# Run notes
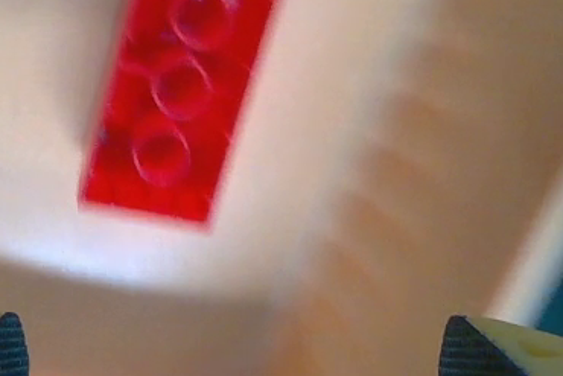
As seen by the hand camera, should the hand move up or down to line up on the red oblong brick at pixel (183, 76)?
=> up
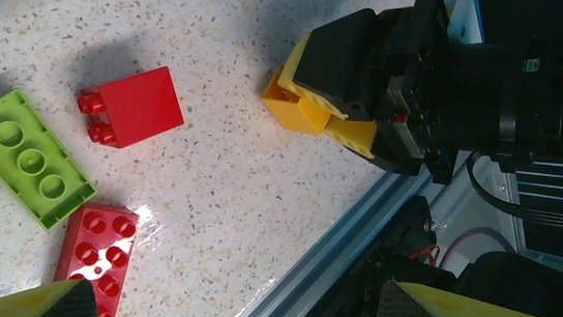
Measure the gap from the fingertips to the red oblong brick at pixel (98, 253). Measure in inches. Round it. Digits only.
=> 5
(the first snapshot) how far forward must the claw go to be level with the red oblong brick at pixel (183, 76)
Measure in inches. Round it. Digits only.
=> 2
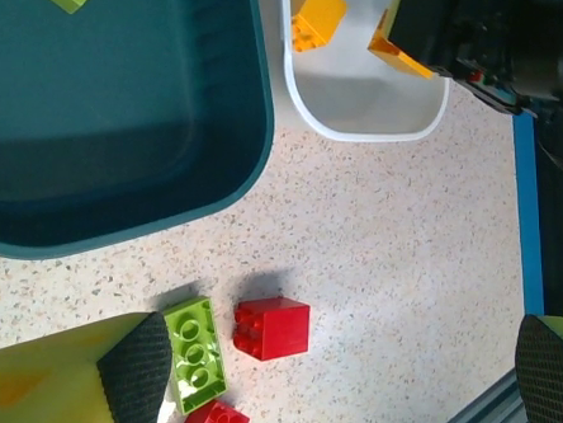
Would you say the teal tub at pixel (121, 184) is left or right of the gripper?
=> left
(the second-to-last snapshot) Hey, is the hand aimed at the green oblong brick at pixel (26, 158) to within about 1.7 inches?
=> no
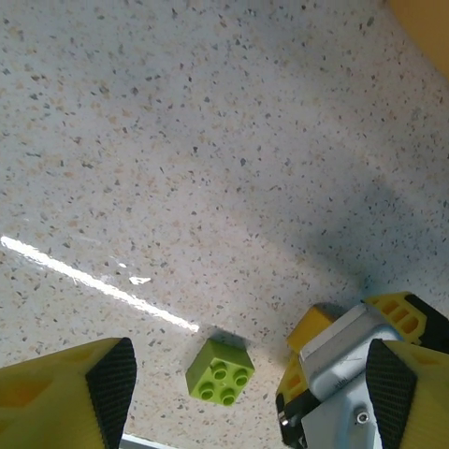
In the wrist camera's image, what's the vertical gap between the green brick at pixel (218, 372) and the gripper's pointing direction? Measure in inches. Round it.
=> 4 down
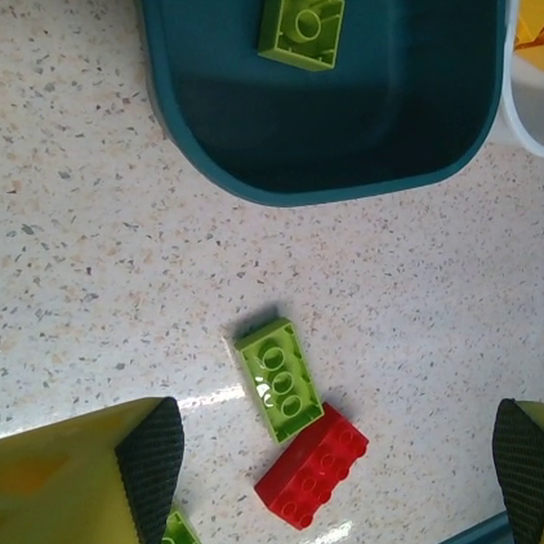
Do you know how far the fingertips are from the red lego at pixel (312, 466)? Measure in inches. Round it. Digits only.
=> 8
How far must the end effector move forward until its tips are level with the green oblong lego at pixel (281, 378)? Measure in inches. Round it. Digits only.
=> 6
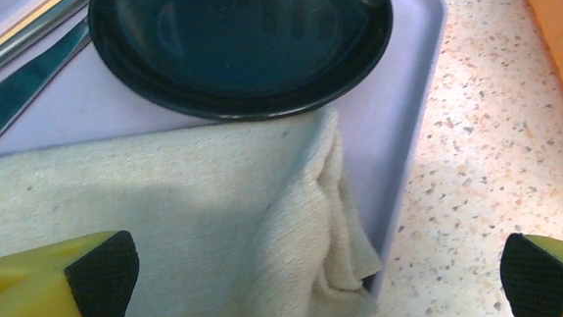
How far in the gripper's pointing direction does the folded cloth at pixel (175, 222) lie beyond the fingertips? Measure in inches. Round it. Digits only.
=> 1
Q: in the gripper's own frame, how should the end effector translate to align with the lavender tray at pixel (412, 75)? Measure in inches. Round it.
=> 2 to the right, 0 up
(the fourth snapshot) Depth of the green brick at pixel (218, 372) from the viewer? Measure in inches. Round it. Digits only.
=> 9
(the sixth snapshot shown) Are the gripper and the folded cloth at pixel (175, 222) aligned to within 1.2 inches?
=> no
